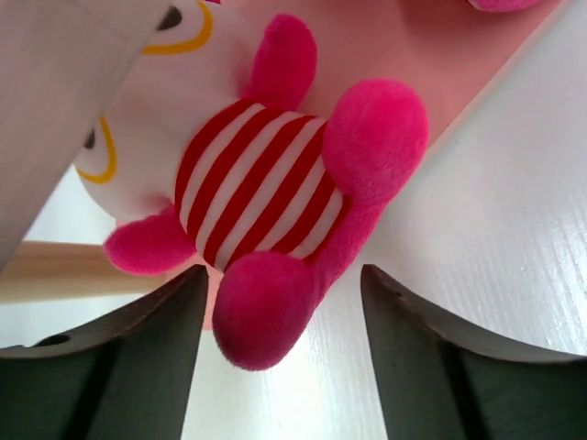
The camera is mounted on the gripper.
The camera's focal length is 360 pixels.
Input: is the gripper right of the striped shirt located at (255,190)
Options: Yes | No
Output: Yes
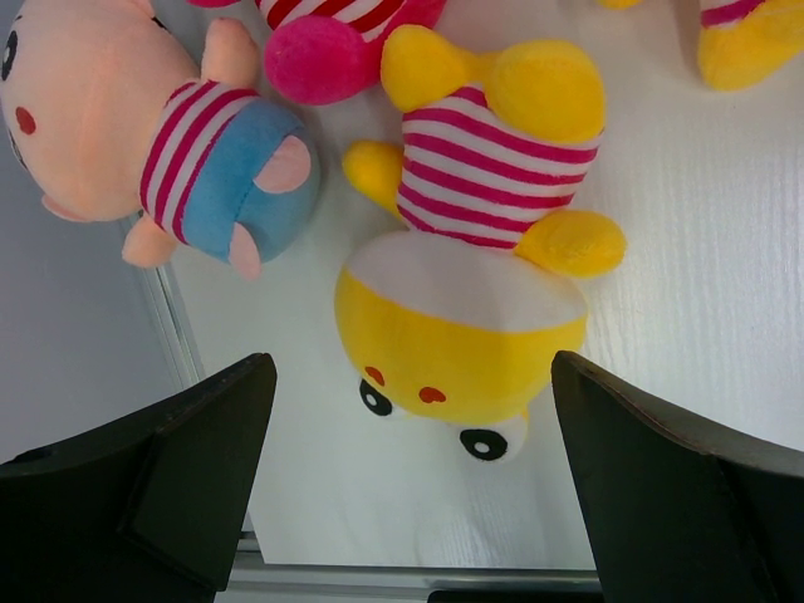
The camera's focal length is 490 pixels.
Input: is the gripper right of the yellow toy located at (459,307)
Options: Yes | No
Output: No
